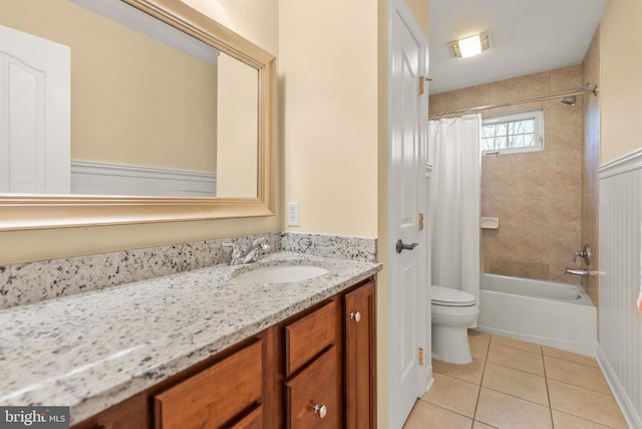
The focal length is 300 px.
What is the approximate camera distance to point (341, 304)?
3.19 ft

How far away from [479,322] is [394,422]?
63.9 inches

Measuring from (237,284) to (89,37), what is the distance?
2.73 ft

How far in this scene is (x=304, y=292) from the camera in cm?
80

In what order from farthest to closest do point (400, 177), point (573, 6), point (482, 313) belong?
point (482, 313), point (573, 6), point (400, 177)

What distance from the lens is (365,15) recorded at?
122cm

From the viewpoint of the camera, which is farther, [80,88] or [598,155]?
[598,155]

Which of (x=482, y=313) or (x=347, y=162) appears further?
(x=482, y=313)

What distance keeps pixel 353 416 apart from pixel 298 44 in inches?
61.3

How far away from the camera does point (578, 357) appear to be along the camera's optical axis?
2170mm

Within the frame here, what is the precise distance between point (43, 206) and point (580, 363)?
3.03m

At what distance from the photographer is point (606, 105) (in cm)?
193

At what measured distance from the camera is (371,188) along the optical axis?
1.22 meters

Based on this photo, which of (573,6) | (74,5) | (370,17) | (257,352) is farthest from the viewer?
(573,6)

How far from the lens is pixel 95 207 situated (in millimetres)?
840

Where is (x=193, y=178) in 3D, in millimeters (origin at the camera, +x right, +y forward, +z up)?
(-483, 1128, 136)

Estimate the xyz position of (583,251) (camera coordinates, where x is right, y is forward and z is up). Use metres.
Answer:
(2.22, 2.53, -0.31)

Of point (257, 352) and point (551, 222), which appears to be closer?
point (257, 352)

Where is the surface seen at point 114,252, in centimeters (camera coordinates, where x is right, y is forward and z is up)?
(-60, 87, -11)

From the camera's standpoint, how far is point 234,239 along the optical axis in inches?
48.8

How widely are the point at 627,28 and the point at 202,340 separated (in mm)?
2426

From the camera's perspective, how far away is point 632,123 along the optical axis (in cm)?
151

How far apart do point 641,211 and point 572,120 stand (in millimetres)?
1811
